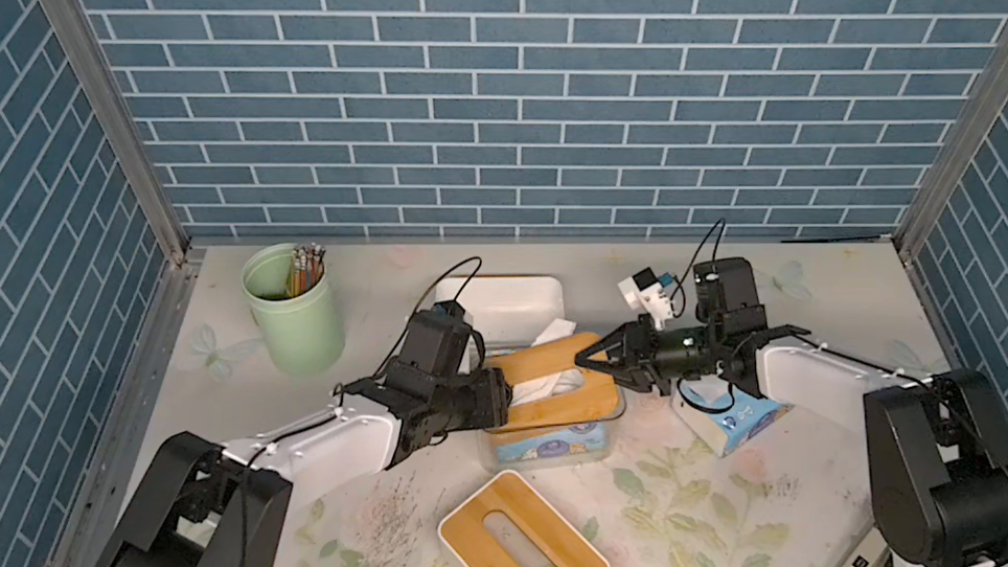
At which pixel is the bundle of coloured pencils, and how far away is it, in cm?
(306, 262), 95.8 cm
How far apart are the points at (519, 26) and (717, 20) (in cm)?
25.2
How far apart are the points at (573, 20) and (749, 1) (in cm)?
21.8
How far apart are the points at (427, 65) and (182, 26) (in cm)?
31.4
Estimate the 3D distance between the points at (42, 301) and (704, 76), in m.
0.886
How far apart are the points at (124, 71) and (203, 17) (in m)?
0.148
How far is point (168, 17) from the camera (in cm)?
97.0
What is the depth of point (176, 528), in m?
0.536
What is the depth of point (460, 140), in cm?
111.5
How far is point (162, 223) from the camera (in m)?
1.215
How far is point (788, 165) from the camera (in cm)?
116.5
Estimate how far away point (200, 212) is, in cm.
122.2
